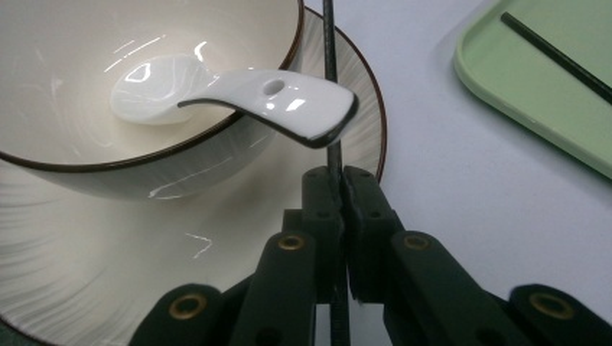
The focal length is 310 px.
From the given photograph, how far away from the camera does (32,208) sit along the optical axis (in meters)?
0.14

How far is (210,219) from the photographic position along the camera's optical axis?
5.66 inches

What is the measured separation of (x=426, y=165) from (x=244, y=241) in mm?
98

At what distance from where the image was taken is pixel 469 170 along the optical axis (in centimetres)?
15.9

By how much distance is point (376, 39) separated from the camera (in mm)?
198

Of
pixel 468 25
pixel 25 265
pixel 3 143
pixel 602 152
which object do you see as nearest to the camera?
pixel 3 143

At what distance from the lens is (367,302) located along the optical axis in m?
0.08

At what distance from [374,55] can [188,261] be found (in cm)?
15.6

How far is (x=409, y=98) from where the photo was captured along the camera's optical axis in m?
0.18

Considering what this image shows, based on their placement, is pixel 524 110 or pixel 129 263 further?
pixel 524 110

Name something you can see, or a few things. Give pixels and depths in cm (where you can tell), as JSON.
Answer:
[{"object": "chopstick", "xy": [329, 55]}, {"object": "plate", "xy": [361, 129], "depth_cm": 14.3}]

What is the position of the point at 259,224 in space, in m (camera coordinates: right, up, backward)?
(-0.021, -0.023, -0.143)

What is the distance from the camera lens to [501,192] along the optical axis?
0.503 feet

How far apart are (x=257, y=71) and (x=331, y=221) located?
0.04 metres

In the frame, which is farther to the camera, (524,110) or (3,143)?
(524,110)

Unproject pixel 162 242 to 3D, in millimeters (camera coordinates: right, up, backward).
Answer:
(-64, -31, -139)

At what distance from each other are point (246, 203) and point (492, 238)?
0.12m

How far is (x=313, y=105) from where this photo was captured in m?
0.07
